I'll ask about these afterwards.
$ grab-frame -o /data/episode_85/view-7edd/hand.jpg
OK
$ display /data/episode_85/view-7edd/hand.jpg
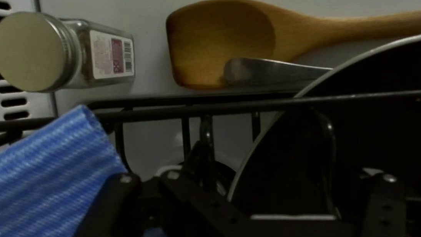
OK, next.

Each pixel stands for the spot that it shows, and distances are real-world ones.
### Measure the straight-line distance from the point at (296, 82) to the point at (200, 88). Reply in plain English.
78 mm

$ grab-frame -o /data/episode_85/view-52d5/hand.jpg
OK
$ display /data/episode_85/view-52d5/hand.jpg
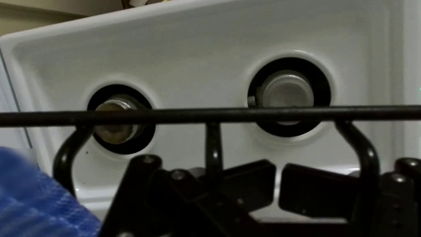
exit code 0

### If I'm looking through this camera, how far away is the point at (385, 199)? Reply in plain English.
About 95 mm from the camera.

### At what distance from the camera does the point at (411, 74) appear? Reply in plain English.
Depth: 323 mm.

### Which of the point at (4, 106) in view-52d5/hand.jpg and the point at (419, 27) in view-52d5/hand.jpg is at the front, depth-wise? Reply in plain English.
The point at (419, 27) in view-52d5/hand.jpg is nearer the lens.

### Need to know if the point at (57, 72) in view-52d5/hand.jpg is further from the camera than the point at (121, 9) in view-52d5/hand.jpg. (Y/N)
N

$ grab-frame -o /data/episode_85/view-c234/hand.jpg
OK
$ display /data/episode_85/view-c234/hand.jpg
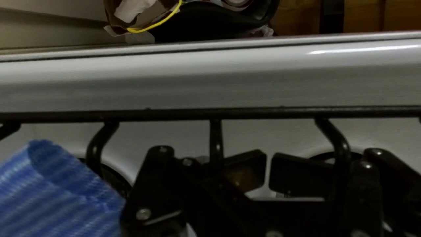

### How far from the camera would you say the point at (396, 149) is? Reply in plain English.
The camera is 191 mm from the point at (396, 149).

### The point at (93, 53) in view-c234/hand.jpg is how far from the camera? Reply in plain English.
About 176 mm from the camera.

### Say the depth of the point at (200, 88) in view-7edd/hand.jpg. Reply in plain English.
233 mm.

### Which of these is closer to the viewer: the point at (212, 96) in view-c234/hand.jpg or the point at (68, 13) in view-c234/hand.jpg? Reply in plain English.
The point at (212, 96) in view-c234/hand.jpg, by the look of it.

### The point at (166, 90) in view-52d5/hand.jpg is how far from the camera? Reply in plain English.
Around 390 mm.

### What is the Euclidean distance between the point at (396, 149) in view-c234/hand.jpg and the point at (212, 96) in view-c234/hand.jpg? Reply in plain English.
That's roughly 151 mm.

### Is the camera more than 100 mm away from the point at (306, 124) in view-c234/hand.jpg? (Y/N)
Y

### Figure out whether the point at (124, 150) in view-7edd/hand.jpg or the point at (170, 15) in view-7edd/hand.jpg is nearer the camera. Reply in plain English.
The point at (170, 15) in view-7edd/hand.jpg is closest.

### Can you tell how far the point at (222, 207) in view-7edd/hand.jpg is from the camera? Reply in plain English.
I'd estimate 91 mm.

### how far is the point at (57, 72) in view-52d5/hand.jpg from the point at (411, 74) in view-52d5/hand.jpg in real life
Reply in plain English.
Straight line: 431 mm.

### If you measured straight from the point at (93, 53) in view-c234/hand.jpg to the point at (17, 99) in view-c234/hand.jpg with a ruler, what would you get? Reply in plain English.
Best guess: 68 mm.

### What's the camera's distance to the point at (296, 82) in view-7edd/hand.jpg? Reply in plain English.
Looks like 229 mm.

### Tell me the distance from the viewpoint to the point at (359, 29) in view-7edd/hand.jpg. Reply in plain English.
Roughly 218 mm.

